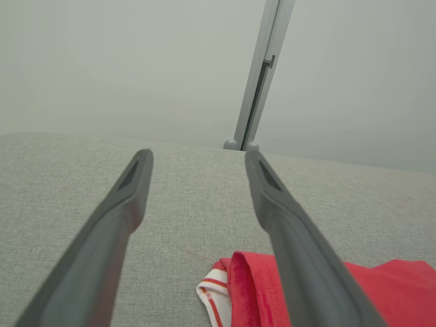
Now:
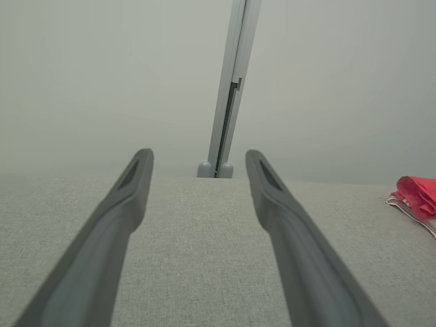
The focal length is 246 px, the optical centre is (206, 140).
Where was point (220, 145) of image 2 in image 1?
[248, 123]
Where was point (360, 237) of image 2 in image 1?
[391, 213]
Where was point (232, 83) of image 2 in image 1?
[264, 61]
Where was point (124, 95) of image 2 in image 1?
[157, 68]
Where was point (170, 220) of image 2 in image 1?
[203, 181]
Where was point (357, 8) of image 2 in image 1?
out of view
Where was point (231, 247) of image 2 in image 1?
hidden
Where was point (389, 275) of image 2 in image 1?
[419, 249]
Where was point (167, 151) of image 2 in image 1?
[195, 125]
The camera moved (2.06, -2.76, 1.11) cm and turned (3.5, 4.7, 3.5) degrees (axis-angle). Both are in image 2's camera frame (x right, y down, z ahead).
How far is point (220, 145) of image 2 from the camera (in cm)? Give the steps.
In image 1: (248, 123)
Lens distortion: small
Without the rotation = (248, 123) rotated by (-3.5, -4.7, -3.5) degrees = (227, 136)
Parallax in y = 136 - 145 = -9 px, too small to triangulate
Depth by eye ≈ 77.2 cm
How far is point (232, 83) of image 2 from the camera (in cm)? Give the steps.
In image 1: (264, 61)
Lens distortion: small
Without the rotation = (264, 61) rotated by (-3.5, -4.7, -3.5) degrees = (238, 76)
Parallax in y = 76 - 83 = -7 px, too small to triangulate
Depth by eye ≈ 69.0 cm
